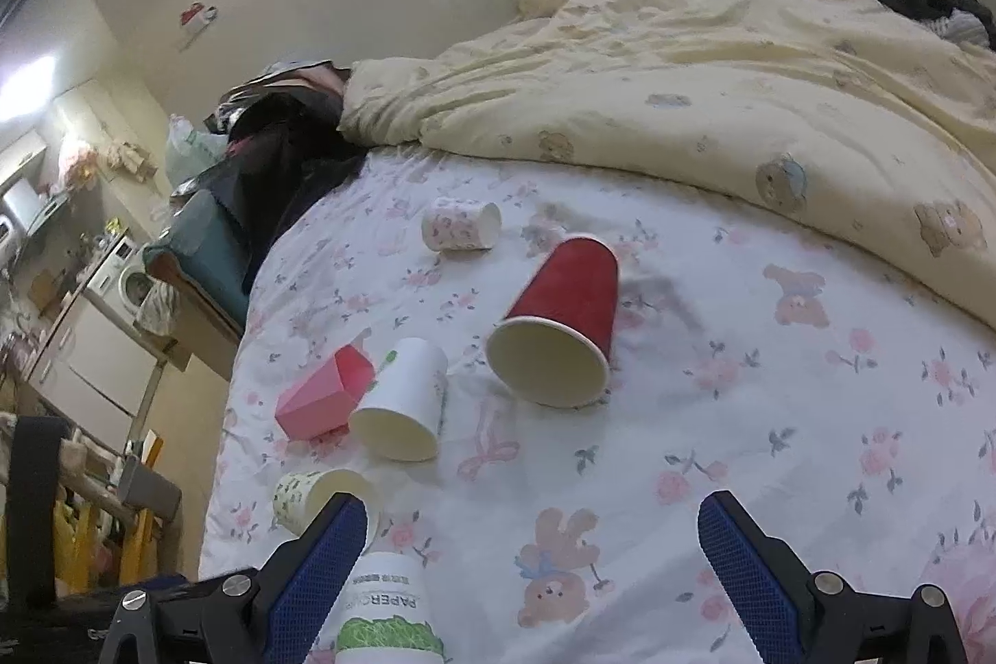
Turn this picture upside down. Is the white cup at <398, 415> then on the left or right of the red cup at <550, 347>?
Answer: right
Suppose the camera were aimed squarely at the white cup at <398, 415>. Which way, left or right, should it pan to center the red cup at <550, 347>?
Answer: right
